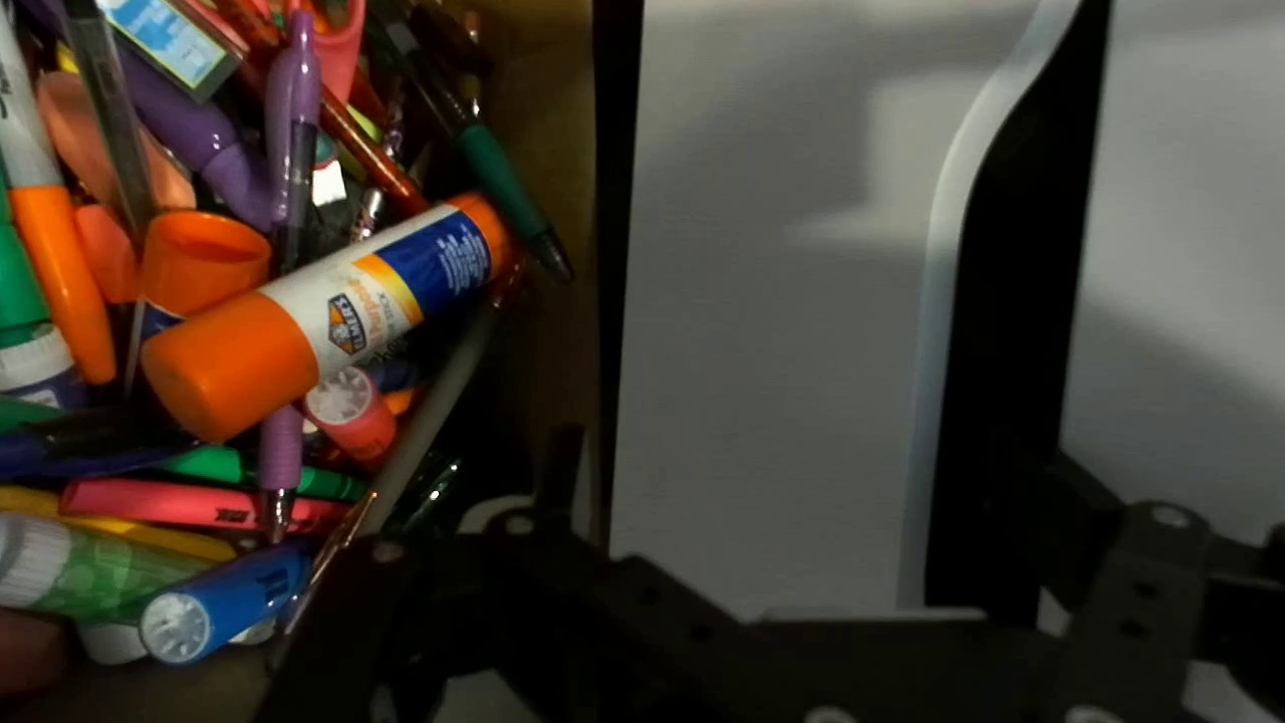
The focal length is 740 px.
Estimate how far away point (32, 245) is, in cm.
17.7
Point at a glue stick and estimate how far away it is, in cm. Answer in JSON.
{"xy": [238, 359], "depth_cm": 16.4}
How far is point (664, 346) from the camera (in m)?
0.19
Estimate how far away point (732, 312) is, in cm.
17.8
